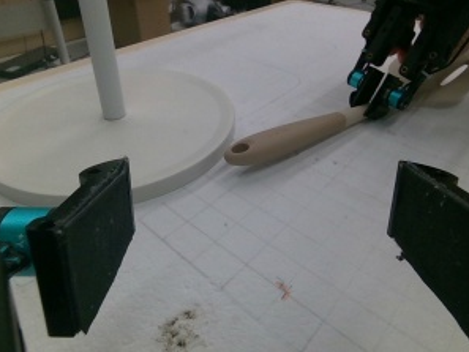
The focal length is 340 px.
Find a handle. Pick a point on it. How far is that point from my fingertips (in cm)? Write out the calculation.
Where the fingertips would meet: pixel (256, 185), depth ~ 11.4 cm
Handle: pixel (281, 141), depth ~ 25.4 cm
Forward = object depth - fingertip depth = 25.4 - 11.4 = 14.0 cm
Right of the fingertips ~ 3.0 cm
Down from the fingertips ~ -2.3 cm
Straight-line distance = sqrt(forward**2 + right**2 + down**2) = sqrt(14.0**2 + 3.0**2 + (-2.3)**2) = 14.5 cm
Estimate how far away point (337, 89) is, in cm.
36.9
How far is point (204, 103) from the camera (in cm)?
32.0
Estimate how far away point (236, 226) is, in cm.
21.2
